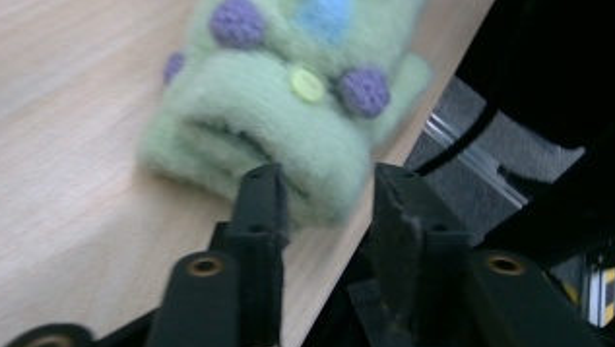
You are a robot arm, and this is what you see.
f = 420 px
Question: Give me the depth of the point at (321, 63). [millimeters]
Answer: 127mm, roughly.

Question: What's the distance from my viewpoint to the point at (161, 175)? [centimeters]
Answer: Depth: 13.1cm.

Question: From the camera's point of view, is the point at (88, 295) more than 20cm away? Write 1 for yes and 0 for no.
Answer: 0

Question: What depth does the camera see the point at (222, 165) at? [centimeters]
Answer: 12.3cm, roughly.

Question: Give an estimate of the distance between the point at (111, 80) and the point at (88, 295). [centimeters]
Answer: Straight line: 7.1cm.

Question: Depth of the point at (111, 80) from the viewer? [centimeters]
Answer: Maybe 13.9cm.

